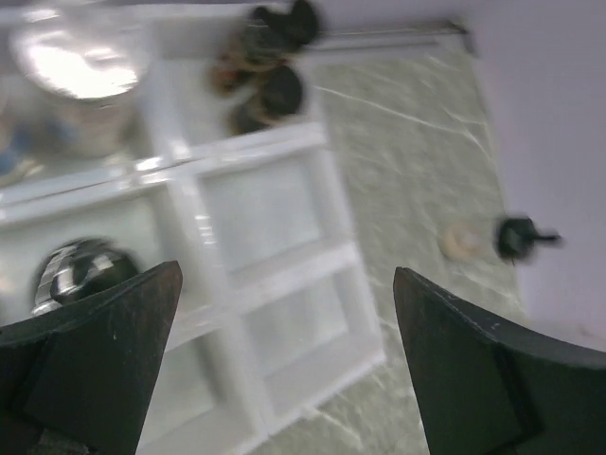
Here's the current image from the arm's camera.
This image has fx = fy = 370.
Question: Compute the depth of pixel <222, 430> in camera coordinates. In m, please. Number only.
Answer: 0.336

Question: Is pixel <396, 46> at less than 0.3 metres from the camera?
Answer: No.

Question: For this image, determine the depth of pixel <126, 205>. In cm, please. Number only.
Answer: 33.2

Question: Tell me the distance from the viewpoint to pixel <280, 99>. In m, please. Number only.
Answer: 0.301

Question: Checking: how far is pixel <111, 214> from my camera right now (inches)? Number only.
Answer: 12.8

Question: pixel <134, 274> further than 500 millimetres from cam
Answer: No.

